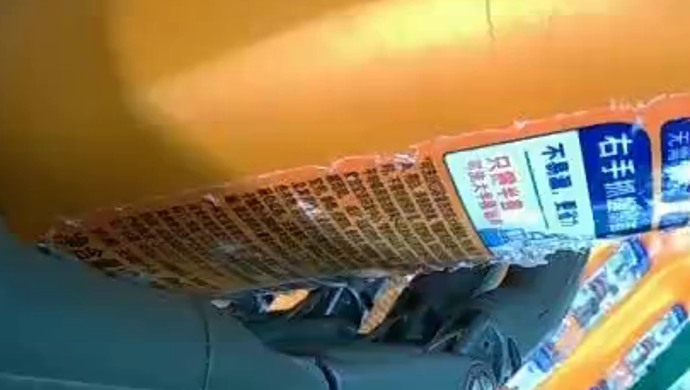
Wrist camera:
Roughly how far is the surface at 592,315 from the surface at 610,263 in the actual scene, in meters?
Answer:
Just about 0.033 m.
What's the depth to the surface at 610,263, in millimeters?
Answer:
Somewhere near 359 mm.
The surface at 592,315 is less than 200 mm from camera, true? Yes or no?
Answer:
No
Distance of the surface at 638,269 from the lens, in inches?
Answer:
14.7 in or so.
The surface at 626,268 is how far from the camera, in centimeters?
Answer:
Somewhere near 36.5 cm.
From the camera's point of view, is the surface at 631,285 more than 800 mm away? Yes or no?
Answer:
No
